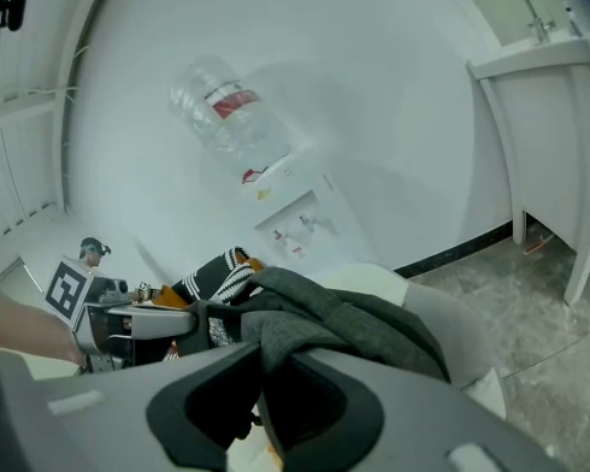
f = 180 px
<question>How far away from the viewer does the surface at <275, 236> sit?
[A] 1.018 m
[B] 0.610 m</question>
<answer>B</answer>
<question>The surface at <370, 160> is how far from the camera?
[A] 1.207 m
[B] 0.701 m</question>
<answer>B</answer>
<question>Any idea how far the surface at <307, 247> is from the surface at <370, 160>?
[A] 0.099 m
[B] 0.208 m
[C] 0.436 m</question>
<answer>C</answer>
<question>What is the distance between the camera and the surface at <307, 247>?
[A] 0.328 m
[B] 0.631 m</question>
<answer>B</answer>
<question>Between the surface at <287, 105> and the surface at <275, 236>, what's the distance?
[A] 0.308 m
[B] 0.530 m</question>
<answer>B</answer>
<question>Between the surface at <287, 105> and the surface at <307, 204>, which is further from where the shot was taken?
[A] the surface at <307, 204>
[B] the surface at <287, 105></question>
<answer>B</answer>
